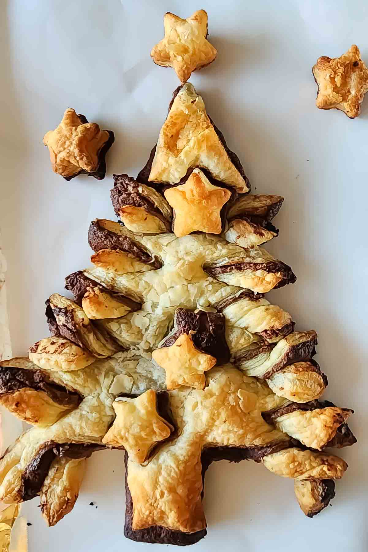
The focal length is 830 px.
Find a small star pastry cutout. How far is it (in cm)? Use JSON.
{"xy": [137, 426], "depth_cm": 57.7}
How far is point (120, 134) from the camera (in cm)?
63.1
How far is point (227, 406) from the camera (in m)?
0.582
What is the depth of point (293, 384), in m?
0.576
